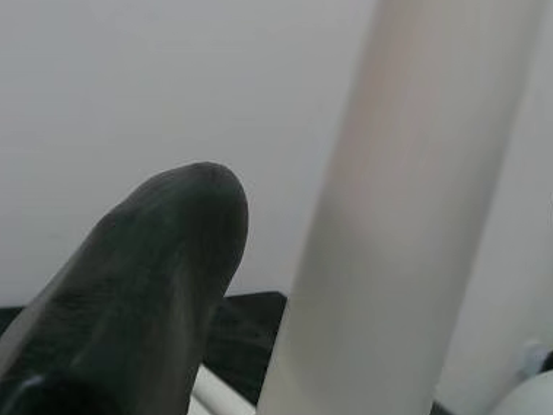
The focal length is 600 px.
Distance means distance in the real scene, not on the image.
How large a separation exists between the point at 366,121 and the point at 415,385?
0.153ft

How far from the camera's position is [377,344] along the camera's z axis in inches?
3.90

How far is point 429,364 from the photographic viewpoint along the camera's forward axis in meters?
0.104

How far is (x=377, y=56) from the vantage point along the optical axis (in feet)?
0.334

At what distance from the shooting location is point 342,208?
0.335 feet

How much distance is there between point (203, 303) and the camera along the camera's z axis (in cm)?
8.8

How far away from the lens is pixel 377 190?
9.8cm

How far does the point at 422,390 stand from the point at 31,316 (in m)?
0.068

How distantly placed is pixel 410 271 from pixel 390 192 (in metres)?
0.014

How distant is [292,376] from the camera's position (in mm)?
105

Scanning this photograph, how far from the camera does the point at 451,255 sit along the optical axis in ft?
0.327

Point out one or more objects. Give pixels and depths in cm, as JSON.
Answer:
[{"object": "leg", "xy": [393, 172], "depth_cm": 9.7}]

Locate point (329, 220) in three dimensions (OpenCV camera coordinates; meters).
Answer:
(0.009, 0.002, 0.104)

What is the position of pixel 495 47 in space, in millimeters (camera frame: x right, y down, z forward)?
(37, -27, 95)

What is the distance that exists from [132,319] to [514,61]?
0.074 metres
